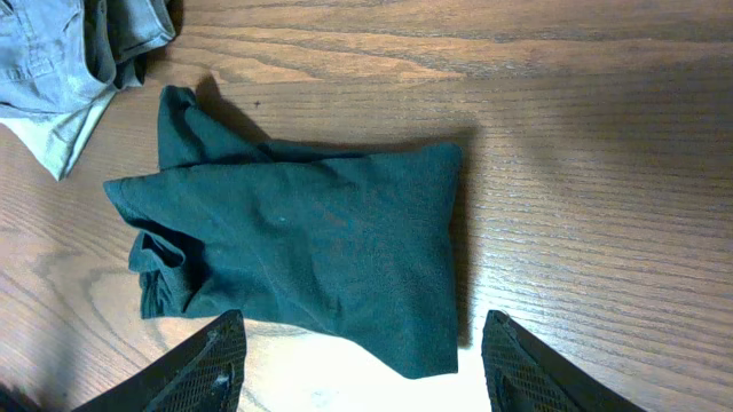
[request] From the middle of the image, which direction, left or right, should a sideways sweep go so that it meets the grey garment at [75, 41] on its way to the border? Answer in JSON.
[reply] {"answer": "left"}
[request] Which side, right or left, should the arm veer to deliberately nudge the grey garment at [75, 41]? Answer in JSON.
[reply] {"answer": "left"}
